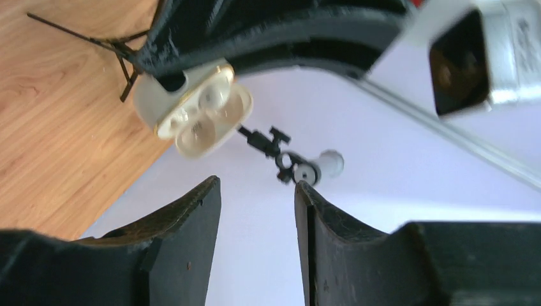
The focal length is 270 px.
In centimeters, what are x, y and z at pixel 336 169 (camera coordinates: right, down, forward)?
(11.4, 3.0, 45.3)

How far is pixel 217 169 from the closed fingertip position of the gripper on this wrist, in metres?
0.539

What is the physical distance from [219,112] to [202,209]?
65 millimetres

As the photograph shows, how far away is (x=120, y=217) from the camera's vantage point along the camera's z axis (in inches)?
24.46

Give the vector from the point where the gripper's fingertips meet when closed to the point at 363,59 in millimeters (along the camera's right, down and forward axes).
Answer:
(59, -69, 1)

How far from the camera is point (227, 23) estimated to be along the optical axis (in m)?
0.124

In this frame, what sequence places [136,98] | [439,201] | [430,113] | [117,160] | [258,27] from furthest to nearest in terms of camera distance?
[430,113]
[439,201]
[117,160]
[136,98]
[258,27]

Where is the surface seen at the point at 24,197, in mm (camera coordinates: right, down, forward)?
(-390, 75, 435)

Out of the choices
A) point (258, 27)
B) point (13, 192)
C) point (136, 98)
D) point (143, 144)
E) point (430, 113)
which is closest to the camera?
point (258, 27)

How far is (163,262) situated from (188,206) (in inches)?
1.46

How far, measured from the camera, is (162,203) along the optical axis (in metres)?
0.637

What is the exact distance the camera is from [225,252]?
1.947 ft

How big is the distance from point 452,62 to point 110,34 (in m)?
0.439

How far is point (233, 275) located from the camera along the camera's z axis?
57.4cm

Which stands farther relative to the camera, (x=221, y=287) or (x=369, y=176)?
(x=369, y=176)

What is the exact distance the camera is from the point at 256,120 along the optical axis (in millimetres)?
735

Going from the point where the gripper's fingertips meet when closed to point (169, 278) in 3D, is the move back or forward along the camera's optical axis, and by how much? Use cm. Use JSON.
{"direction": "back", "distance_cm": 7.8}

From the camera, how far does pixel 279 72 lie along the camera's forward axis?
806 mm

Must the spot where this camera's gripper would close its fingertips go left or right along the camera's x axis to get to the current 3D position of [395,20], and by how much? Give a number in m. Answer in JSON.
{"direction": "right", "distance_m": 0.054}

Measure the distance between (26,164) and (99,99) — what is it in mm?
142

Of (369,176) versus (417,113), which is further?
(417,113)

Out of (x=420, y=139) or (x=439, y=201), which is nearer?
(x=439, y=201)

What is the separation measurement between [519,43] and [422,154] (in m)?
0.666

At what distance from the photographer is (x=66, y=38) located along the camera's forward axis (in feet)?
1.163

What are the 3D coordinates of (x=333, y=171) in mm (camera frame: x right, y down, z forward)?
(108, 33, 446)

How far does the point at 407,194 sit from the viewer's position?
2.144 ft

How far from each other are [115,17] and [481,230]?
0.482 meters
